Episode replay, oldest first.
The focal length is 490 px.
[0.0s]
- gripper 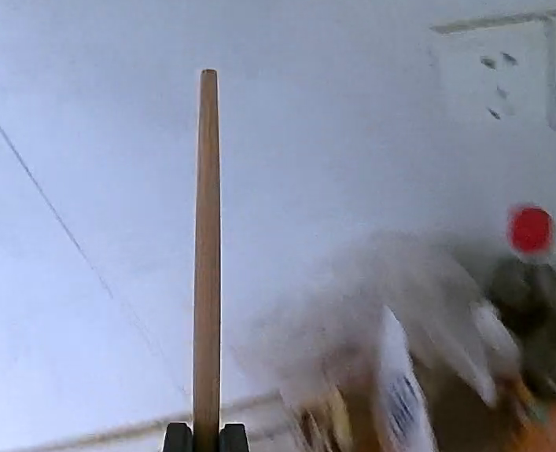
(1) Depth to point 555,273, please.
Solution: Roughly 30.0 cm
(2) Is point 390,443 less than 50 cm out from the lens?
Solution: Yes
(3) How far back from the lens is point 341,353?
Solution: Roughly 34.0 cm
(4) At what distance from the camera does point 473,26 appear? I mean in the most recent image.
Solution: Roughly 26.3 cm
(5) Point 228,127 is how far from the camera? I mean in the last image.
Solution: Roughly 28.3 cm
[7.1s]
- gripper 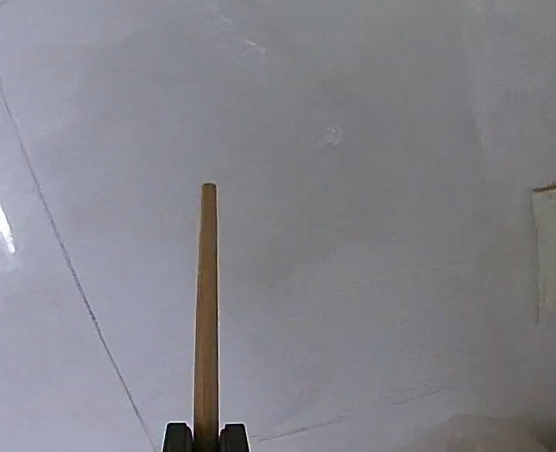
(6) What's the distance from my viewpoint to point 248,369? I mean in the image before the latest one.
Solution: Roughly 41.2 cm
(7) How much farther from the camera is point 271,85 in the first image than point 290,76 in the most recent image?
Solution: 4.1 cm
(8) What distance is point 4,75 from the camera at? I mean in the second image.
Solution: Roughly 21.7 cm
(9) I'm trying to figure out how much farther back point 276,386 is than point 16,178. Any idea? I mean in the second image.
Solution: Roughly 3.8 cm
